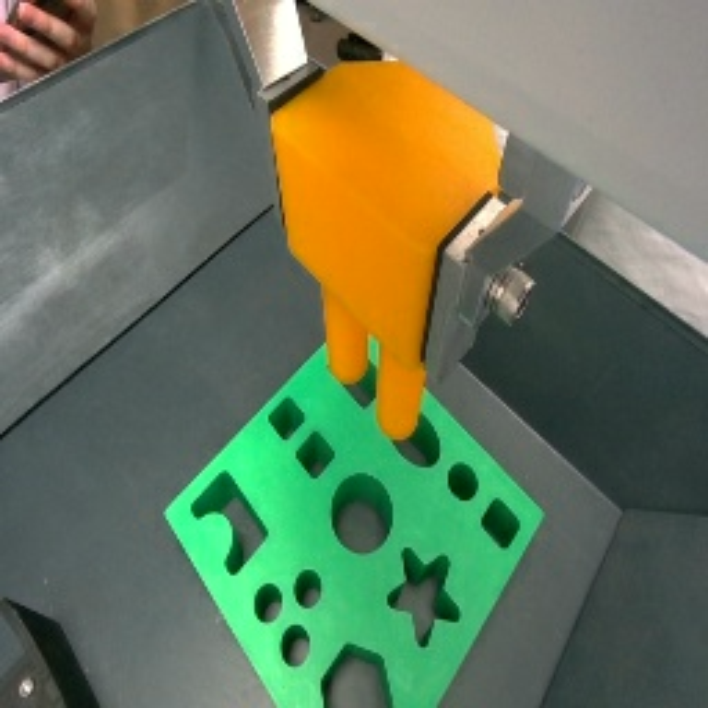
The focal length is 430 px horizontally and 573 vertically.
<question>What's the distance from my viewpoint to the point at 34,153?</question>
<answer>45.8 centimetres.</answer>
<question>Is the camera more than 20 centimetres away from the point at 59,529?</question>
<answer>Yes.</answer>
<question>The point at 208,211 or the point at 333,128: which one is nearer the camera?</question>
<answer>The point at 333,128.</answer>
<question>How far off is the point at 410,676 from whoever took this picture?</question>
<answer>31.3 centimetres.</answer>
